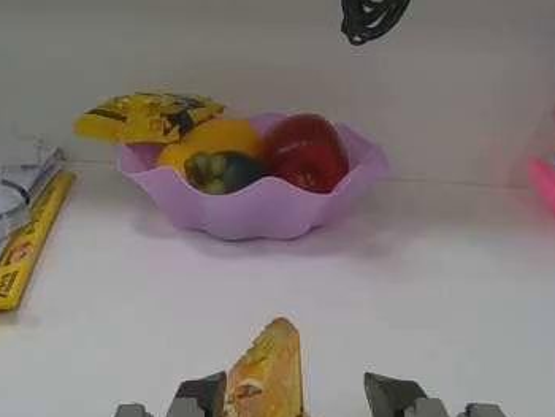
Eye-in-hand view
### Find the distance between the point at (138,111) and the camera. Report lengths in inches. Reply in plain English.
In camera coordinates, the point at (138,111) has a depth of 19.6 in.

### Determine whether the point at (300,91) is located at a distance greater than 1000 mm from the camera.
no

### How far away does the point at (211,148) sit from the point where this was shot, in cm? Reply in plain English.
The point at (211,148) sits 48.9 cm from the camera.

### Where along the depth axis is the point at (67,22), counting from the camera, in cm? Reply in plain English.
The depth of the point at (67,22) is 56.4 cm.

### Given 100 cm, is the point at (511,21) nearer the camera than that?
yes

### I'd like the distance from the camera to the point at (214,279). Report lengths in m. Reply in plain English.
The range from the camera to the point at (214,279) is 0.389 m.

